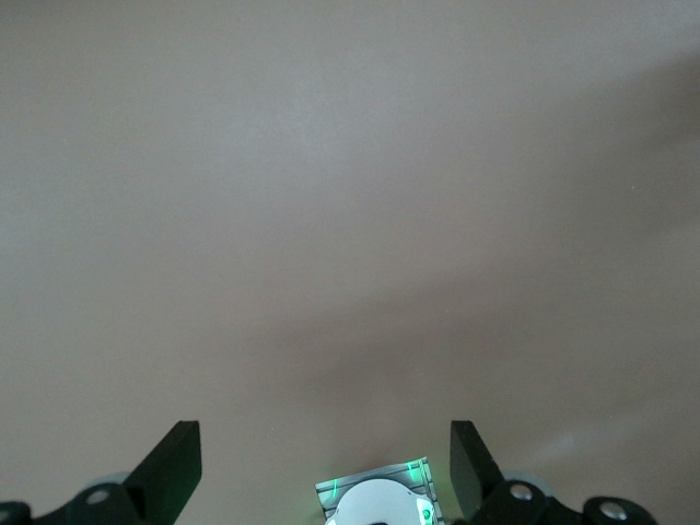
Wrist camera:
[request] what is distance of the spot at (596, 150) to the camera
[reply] about 63.0 centimeters
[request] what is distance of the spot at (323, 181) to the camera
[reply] about 62.5 centimeters
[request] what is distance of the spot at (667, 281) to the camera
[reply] about 67.1 centimeters
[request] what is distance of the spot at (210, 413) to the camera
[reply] about 68.6 centimeters
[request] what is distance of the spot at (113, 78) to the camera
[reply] about 58.9 centimeters
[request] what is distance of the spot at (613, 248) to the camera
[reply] about 65.8 centimeters
